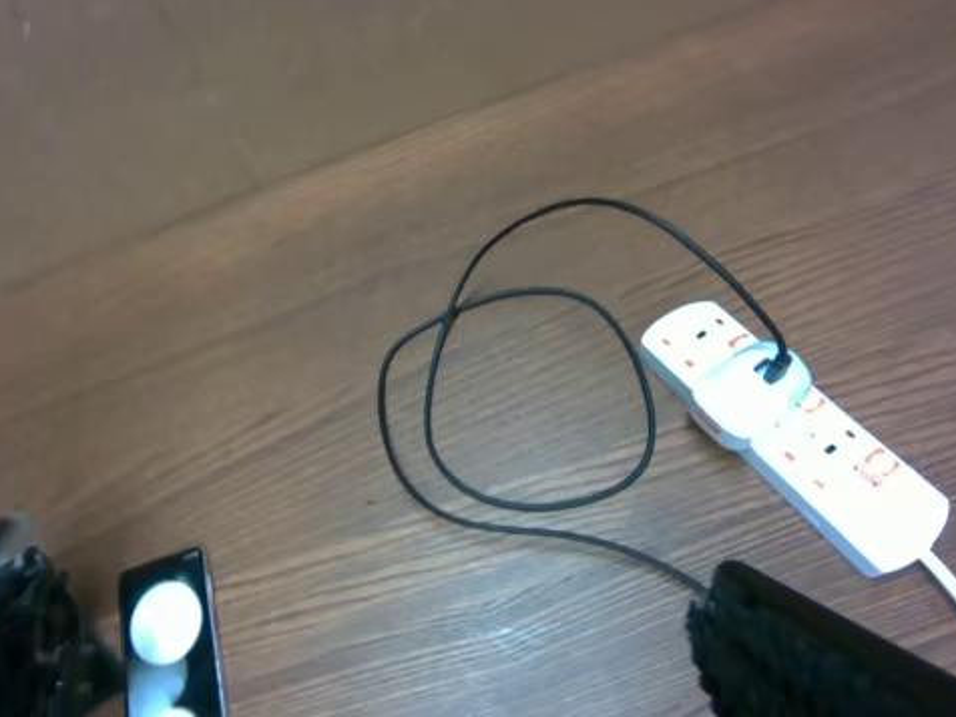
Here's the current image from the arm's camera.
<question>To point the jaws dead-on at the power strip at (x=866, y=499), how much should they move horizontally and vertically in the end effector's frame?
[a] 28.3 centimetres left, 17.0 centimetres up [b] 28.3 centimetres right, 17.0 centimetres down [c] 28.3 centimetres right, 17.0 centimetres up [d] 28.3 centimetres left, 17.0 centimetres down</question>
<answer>[b]</answer>
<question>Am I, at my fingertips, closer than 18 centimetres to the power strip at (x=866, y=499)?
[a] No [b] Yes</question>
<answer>[a]</answer>
